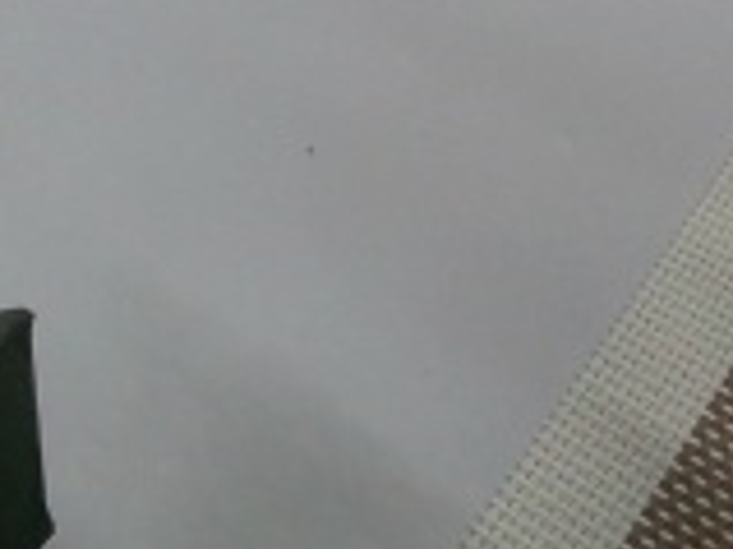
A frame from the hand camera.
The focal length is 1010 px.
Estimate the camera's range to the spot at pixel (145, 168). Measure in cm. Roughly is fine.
That's 14 cm.
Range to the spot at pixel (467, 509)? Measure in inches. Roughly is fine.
About 5 in from the camera.
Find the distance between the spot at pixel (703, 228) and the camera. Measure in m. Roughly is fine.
The camera is 0.13 m from the spot at pixel (703, 228).
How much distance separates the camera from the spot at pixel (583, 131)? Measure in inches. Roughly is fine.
The depth is 6 in.
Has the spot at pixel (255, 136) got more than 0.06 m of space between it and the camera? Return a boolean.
True
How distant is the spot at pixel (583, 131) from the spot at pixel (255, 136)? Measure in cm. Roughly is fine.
About 5 cm.
